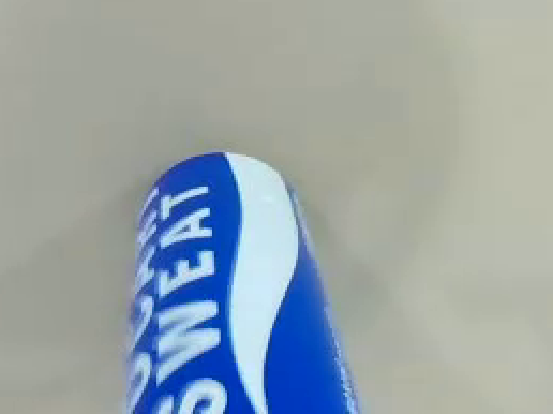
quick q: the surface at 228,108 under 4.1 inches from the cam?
No.
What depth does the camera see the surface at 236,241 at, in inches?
The surface at 236,241 sits about 6.9 inches away.
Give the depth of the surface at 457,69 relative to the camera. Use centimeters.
23.5 centimeters from the camera.
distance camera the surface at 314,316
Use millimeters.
That's 157 millimeters.
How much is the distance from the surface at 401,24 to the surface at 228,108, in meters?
Estimated: 0.057 meters.
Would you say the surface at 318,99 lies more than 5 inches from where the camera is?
Yes.
